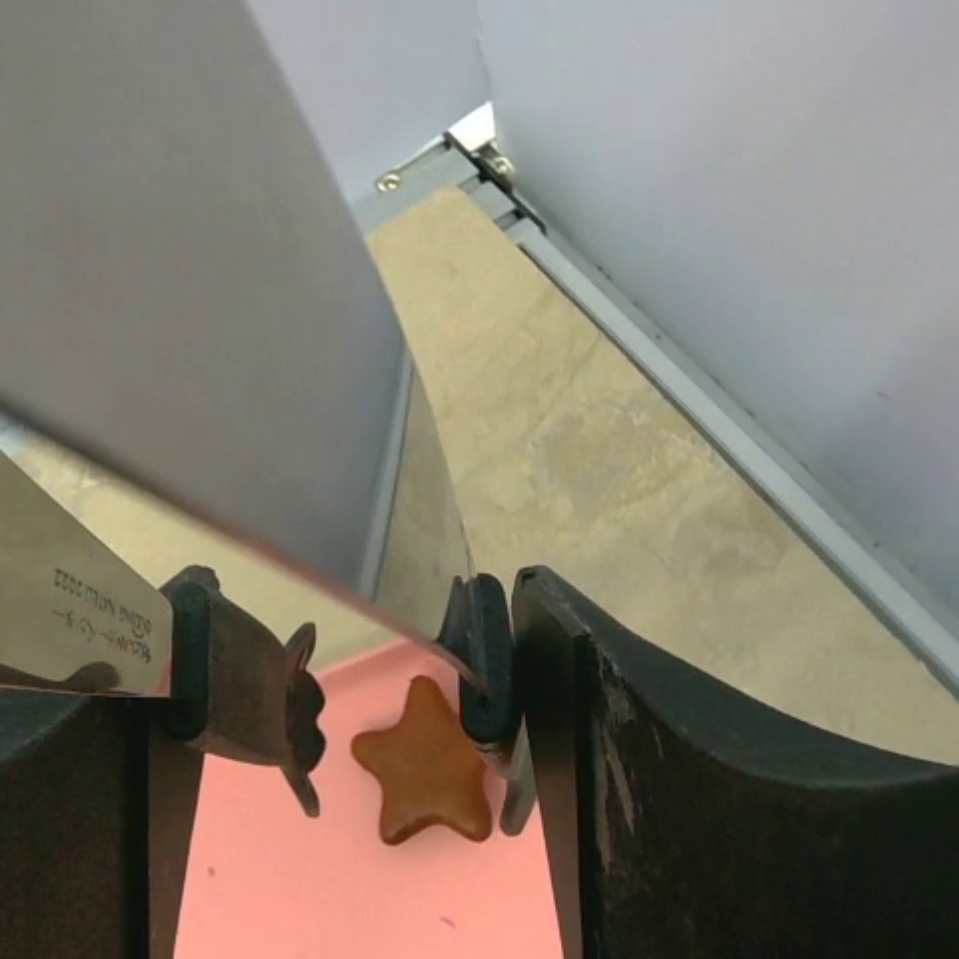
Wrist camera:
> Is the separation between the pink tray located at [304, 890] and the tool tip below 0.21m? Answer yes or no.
Yes
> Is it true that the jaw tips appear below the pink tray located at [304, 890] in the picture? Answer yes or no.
No.
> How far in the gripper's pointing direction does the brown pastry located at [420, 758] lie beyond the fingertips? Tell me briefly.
Approximately 0.020m.
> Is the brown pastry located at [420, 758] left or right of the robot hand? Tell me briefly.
Right.
